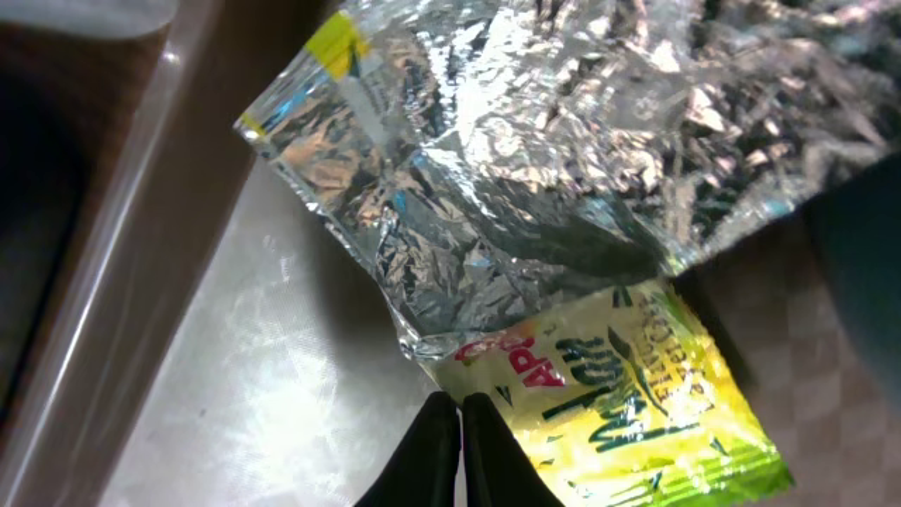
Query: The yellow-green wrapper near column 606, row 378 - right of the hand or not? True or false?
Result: True.
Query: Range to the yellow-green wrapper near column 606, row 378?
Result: Its depth is about 9.1 cm.
